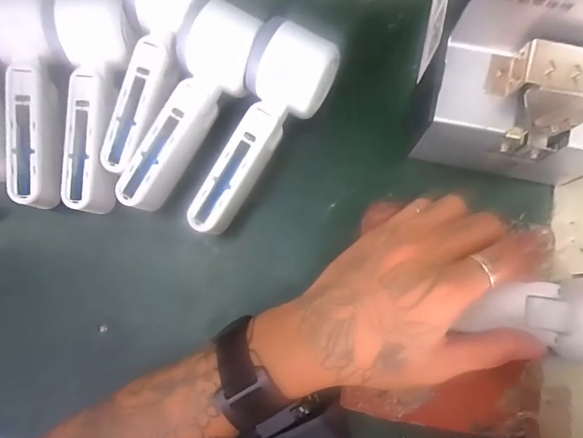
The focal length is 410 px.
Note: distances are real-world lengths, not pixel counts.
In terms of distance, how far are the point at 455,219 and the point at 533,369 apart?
4.72 inches

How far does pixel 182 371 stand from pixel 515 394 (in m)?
0.22

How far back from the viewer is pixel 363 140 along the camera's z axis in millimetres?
368

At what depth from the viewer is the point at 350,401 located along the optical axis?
266mm

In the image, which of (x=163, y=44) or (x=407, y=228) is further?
(x=163, y=44)

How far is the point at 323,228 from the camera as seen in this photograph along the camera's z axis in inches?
14.32

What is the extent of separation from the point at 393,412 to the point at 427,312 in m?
0.09

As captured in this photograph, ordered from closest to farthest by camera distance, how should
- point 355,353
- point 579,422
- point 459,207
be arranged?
point 355,353
point 459,207
point 579,422

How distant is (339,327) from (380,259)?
4.5 centimetres

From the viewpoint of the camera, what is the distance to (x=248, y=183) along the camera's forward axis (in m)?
0.31

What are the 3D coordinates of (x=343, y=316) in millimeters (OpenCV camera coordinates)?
(30, 55, 227)

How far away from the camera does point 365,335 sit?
8.72 inches

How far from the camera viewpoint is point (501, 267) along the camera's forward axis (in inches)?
8.62

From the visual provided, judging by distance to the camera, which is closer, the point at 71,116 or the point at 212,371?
the point at 212,371

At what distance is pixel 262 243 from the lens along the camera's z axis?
344 millimetres

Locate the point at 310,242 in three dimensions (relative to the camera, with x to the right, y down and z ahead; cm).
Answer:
(1.7, 2.1, 36.0)

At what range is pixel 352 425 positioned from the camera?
0.982 ft

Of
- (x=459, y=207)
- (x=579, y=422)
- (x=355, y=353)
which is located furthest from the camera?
(x=579, y=422)

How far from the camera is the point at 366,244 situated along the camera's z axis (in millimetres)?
254

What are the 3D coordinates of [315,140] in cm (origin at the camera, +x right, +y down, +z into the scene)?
(2.1, -6.8, 35.8)

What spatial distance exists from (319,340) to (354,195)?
0.561 ft

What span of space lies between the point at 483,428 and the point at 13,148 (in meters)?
0.38

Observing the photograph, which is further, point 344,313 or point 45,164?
point 45,164
